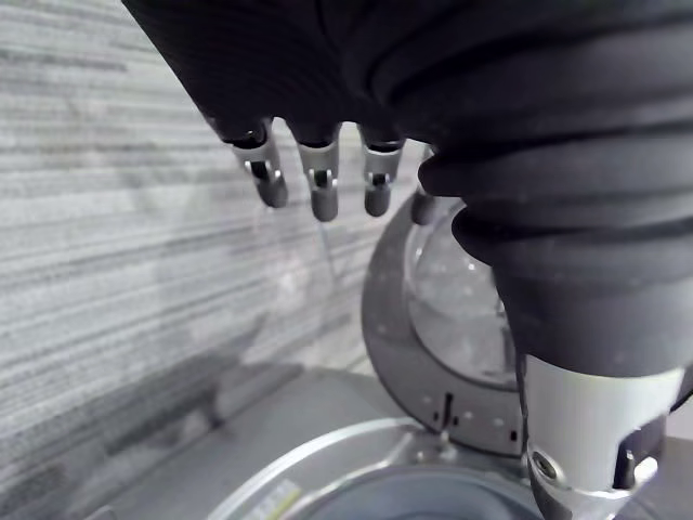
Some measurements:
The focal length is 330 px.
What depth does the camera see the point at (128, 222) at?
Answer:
48.9 centimetres
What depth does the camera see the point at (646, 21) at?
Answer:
3.9 centimetres
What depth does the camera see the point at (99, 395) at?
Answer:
44.9 centimetres
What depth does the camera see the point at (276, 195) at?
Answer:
17.0 centimetres
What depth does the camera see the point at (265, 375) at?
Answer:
64.4 centimetres
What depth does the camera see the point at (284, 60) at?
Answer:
7.6 centimetres
